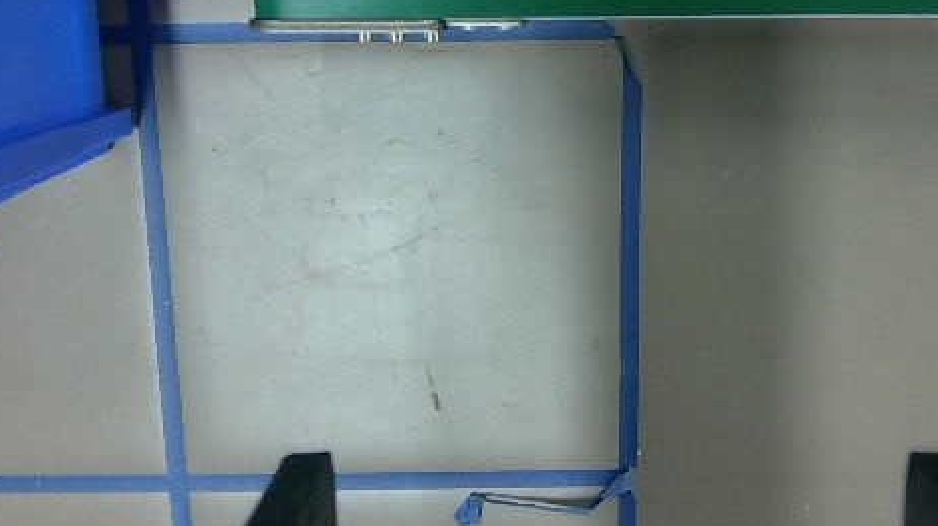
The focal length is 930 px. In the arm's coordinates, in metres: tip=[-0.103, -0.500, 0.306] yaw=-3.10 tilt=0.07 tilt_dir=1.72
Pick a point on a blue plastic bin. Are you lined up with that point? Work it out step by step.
Blue plastic bin: at (7, 111)
Spot straight below the gripper: (576, 143)
Error right in the picture ~ -0.227 m
Error up in the picture ~ 0.032 m
Picture right, in the arm's axes = (cos(yaw), sin(yaw)) = (cos(-3.10), sin(-3.10)) = (-0.999, -0.042)
Picture up, in the arm's axes = (-sin(yaw), cos(yaw)) = (0.042, -0.999)
Move = error right * picture right + error up * picture up = -0.227 * (-0.999, -0.042) + 0.032 * (0.042, -0.999) = (0.228, -0.022) m
Goal = tip + move = (-0.103, -0.500) + (0.228, -0.022) = (0.125, -0.522) m
Distance to move = sqrt(0.228**2 + (-0.022)**2) = 0.229 m
Lined up (within 0.02 m)? 0.229 >= 0.02, so no
